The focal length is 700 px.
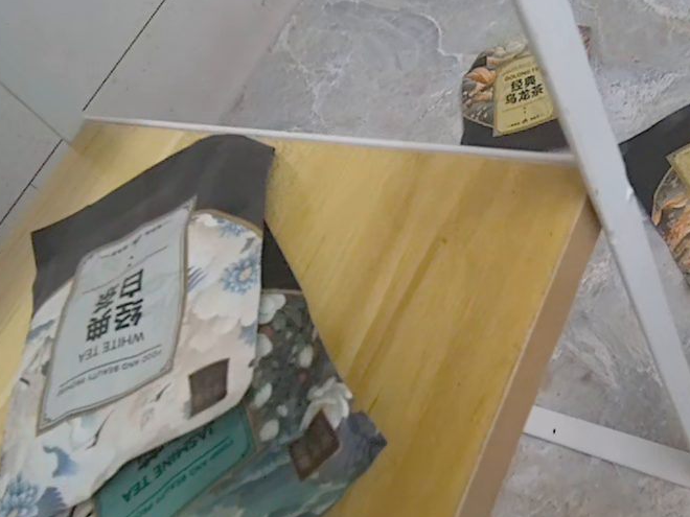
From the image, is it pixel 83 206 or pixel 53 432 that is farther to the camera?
pixel 83 206

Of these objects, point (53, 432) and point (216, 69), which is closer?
point (53, 432)

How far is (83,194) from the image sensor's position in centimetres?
22.6

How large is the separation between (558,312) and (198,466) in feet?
0.234

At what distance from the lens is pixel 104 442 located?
151 mm

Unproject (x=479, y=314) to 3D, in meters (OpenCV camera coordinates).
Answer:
(0.025, 0.010, 0.125)

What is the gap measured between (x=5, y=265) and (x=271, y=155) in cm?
9.9

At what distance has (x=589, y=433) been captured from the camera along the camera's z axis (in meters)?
0.263

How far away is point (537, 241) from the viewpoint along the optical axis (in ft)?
0.415

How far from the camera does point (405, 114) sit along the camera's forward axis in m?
0.427

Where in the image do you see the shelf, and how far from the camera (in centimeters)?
[445, 283], 13.2 centimeters

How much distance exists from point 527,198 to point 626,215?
0.020 meters

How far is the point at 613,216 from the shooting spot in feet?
0.413

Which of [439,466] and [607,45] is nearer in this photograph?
[439,466]

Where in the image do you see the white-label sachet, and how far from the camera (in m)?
[123,316], 0.169 m

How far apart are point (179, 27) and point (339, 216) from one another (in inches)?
16.69

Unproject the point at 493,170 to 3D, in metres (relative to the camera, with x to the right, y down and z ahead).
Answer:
(0.031, -0.017, 0.141)

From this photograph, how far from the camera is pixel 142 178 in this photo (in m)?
0.209

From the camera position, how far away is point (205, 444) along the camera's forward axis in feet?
0.455

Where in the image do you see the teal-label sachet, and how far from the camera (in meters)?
(188,483), 0.136 meters
